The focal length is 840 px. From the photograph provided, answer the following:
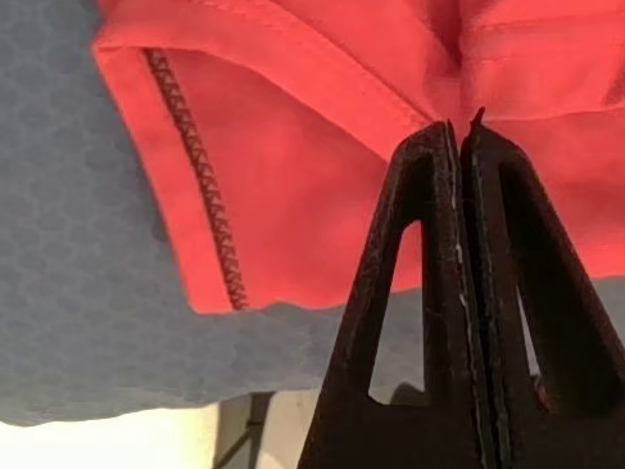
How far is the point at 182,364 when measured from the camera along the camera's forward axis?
0.241 m

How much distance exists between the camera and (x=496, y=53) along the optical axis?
0.567ft

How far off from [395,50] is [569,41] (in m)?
0.039

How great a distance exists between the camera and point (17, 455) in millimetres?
852

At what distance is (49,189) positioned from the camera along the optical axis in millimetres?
196

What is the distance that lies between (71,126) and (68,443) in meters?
0.736

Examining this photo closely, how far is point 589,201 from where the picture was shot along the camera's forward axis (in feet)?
0.693

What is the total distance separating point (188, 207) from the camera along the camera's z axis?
0.610 ft

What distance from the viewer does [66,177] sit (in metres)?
0.195

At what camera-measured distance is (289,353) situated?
0.242 meters

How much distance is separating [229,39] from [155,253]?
65mm

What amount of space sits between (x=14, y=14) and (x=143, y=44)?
3.1 cm

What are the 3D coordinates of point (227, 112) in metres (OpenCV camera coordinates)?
(-0.018, -0.027, 0.183)

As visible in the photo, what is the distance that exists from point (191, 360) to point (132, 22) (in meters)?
0.109

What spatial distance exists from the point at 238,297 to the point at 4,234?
0.189 feet

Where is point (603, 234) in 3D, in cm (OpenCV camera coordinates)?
(7.5, 0.0, 21.1)

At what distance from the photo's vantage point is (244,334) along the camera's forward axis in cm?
23.5

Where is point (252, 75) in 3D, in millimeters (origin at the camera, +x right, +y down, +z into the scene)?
(-13, -35, 181)
